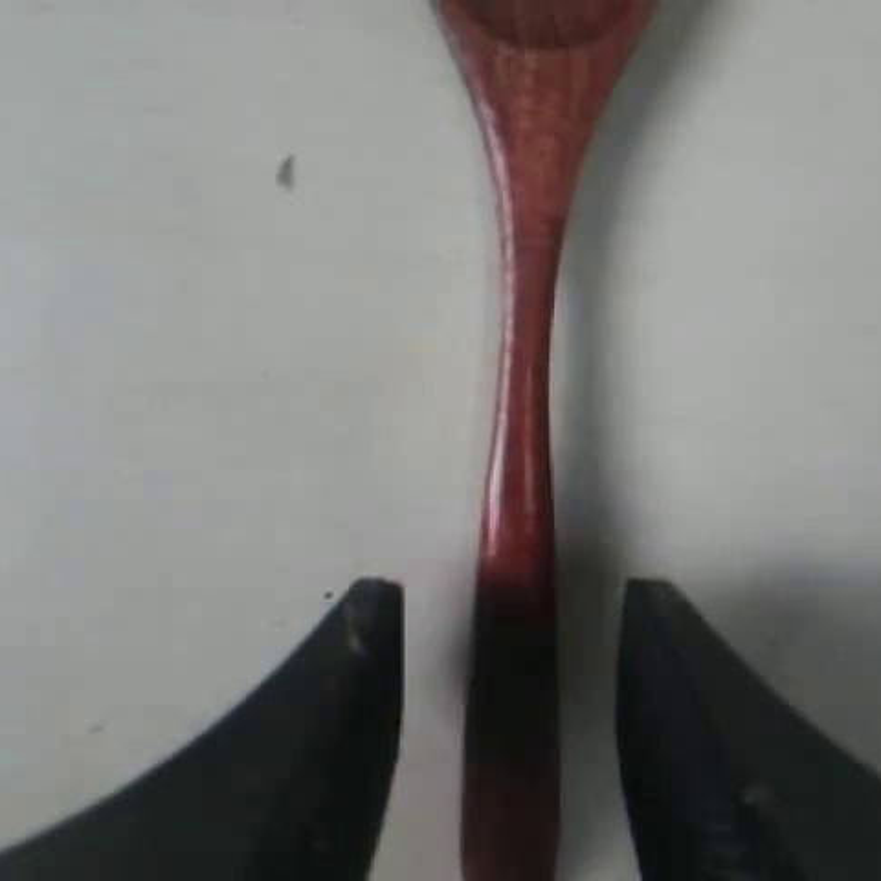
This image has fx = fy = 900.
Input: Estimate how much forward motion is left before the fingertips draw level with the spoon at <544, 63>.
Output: about 3.4 centimetres
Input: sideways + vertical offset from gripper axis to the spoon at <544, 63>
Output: right: 0.4 centimetres, then up: 7.2 centimetres
